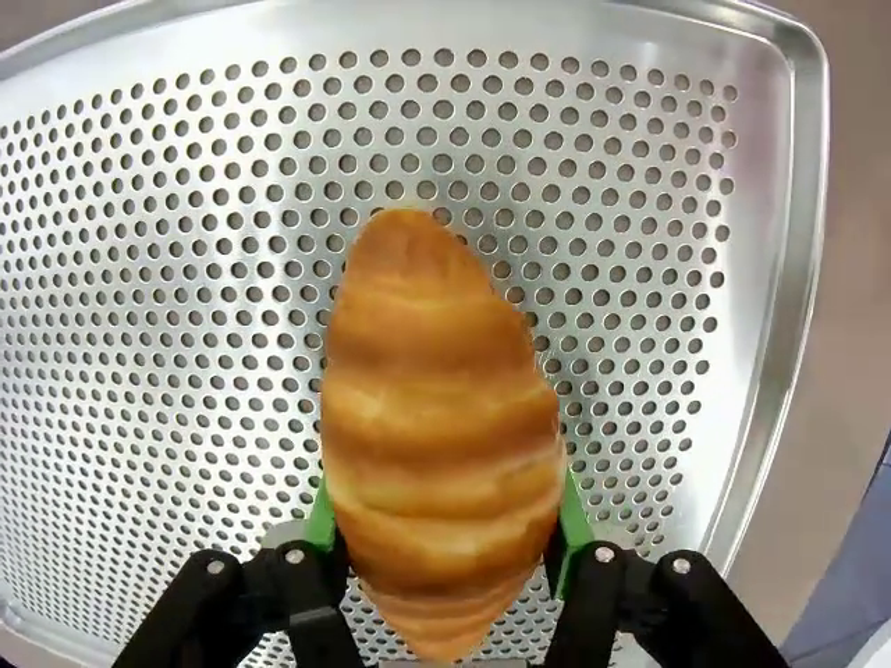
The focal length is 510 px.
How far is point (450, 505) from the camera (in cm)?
10.2
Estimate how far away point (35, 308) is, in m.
0.137
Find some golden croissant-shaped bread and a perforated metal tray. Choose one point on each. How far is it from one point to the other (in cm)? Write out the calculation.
Golden croissant-shaped bread: pixel (443, 446), depth: about 10.1 cm
Perforated metal tray: pixel (623, 153), depth: about 12.3 cm
Difference in the image plane: about 8.6 cm
Depth difference = 12.3 - 10.1 = 2.2 cm
Total distance = sqrt(difference in the image plane^2 + depth difference^2) = sqrt(8.6^2 + 2.2^2) = 8.9 cm
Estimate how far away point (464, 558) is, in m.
0.105
